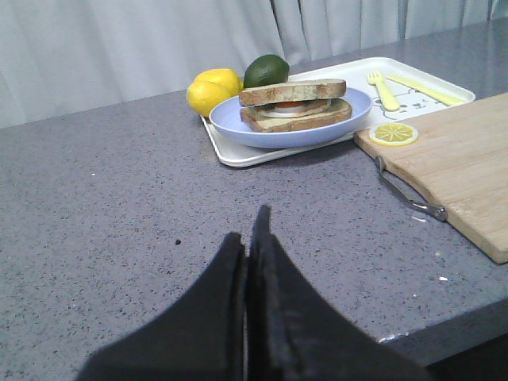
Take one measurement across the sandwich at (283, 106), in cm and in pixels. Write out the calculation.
Actual size ≈ 15.4 cm
Opposite edges: (239, 110), (347, 101)
Apparent size = √((347 - 239)² + (110 - 101)²) = 108 px
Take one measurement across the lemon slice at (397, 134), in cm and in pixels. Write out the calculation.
Actual size ≈ 5.5 cm
Opposite edges: (369, 134), (417, 134)
Apparent size = 417 - 369 = 48 px
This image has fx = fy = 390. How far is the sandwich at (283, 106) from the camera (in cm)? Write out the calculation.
Depth = focal length × actual size / apparent size = 390 × 15.4 / 108 = 55.6 cm
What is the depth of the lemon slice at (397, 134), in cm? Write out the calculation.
Depth = focal length × actual size / apparent size = 390 × 5.5 / 48 = 44.7 cm
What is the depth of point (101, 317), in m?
0.323
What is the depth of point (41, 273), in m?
0.378
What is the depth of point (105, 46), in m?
0.721
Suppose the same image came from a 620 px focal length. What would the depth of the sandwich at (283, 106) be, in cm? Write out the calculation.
Depth = focal length × actual size / apparent size = 620 × 15.4 / 108 = 88.4 cm
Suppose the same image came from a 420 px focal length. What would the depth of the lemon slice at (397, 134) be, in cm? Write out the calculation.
Depth = focal length × actual size / apparent size = 420 × 5.5 / 48 = 48.1 cm
